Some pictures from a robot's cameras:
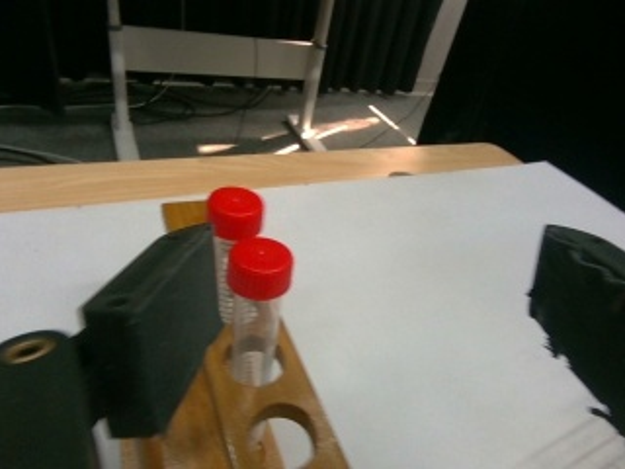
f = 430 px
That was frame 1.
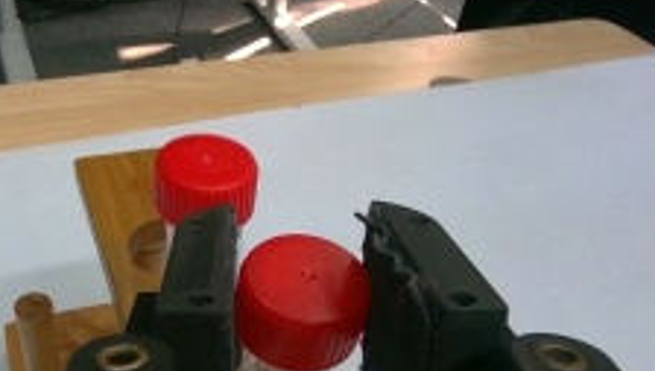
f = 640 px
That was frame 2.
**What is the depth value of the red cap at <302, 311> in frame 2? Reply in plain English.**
The distance from the camera to the red cap at <302, 311> in frame 2 comes out to 8.5 cm.

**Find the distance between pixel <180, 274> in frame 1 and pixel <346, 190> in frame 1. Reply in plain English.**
Measured in 3D, the distance from pixel <180, 274> in frame 1 to pixel <346, 190> in frame 1 is 36.3 cm.

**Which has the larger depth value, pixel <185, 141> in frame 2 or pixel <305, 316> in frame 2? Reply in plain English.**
Between pixel <185, 141> in frame 2 and pixel <305, 316> in frame 2, the more distant from the lens is pixel <185, 141> in frame 2.

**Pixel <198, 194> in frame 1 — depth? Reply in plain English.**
The depth of pixel <198, 194> in frame 1 is 38.1 cm.

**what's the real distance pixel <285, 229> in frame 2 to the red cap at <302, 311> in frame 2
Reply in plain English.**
The straight-line distance between pixel <285, 229> in frame 2 and the red cap at <302, 311> in frame 2 is 22.6 cm.

